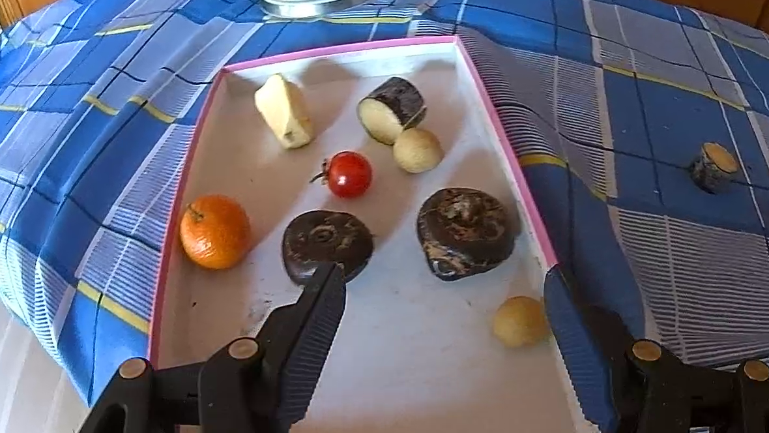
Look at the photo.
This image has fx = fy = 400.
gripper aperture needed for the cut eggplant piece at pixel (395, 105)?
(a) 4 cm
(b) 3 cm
(a) 4 cm
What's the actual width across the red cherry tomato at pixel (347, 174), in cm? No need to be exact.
3 cm.
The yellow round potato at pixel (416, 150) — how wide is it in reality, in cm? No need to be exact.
3 cm.
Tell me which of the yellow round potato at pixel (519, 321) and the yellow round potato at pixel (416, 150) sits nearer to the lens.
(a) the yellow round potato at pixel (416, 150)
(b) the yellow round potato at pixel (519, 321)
(b) the yellow round potato at pixel (519, 321)
